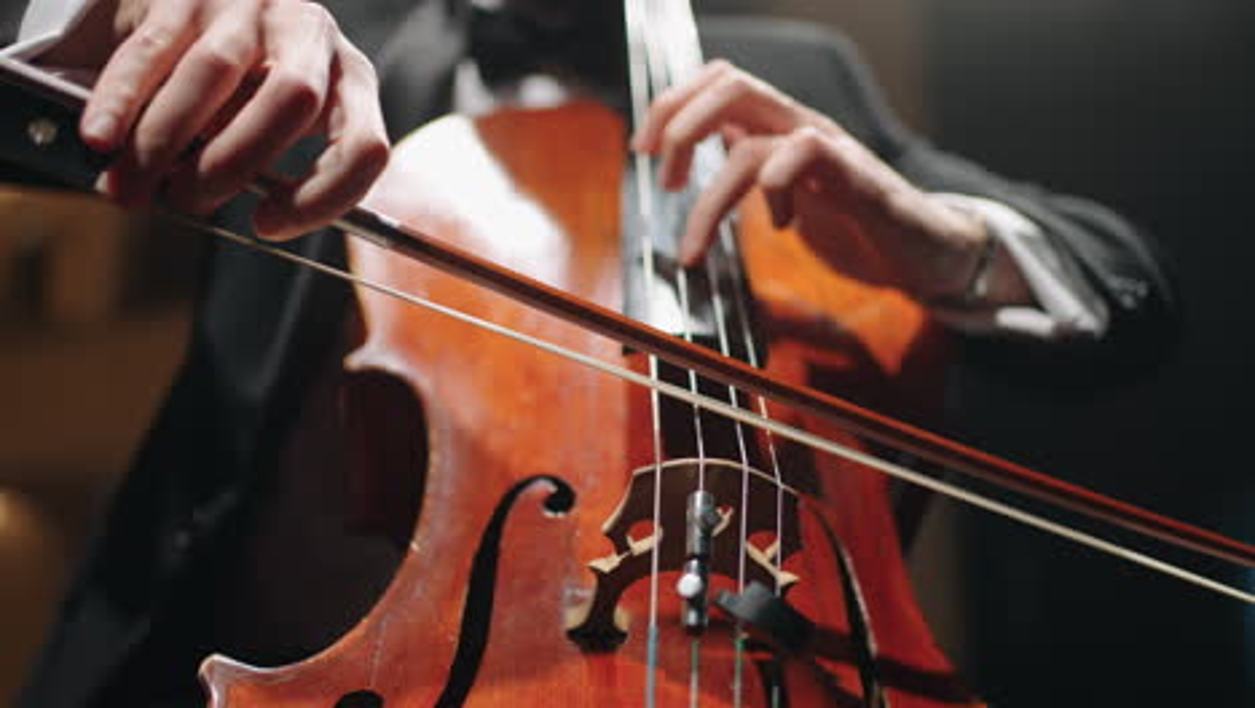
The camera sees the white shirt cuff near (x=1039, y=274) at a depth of 68.6 cm.
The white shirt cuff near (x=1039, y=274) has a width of 6.2 cm.
